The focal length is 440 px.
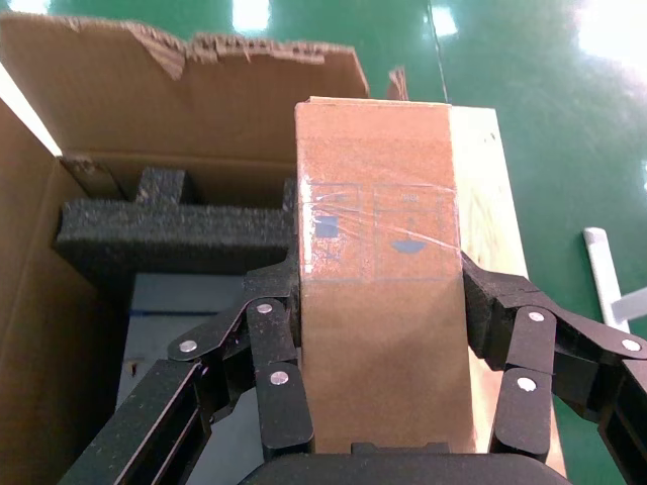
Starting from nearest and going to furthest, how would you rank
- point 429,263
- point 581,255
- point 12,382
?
point 429,263
point 12,382
point 581,255

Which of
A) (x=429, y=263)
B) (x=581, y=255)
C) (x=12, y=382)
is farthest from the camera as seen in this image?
(x=581, y=255)

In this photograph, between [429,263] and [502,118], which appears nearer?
[429,263]

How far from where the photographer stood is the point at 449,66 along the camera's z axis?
1435 millimetres

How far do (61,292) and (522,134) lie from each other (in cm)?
135.3

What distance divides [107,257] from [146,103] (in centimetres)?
15.2

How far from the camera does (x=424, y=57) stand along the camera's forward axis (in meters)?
1.435

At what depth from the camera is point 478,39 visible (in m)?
1.489

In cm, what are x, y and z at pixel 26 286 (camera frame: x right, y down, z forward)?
(-23.9, 3.6, 36.7)

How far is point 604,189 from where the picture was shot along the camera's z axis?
1.340 metres

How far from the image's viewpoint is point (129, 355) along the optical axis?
448 millimetres

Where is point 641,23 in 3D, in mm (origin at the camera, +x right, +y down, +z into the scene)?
(1221, -841, 1615)

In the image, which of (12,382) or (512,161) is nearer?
(12,382)

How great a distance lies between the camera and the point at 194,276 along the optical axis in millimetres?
461

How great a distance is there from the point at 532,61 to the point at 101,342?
1.569m

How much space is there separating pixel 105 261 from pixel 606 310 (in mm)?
1267

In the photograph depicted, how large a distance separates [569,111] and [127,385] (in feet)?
5.038

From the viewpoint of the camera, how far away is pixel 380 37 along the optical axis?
1.438 metres

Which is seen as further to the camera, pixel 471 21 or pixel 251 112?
pixel 471 21

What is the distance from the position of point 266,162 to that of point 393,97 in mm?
160

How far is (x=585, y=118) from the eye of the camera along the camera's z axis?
1428mm

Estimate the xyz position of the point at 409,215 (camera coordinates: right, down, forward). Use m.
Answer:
(0.028, -0.009, 0.141)

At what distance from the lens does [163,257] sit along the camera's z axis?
1.391ft
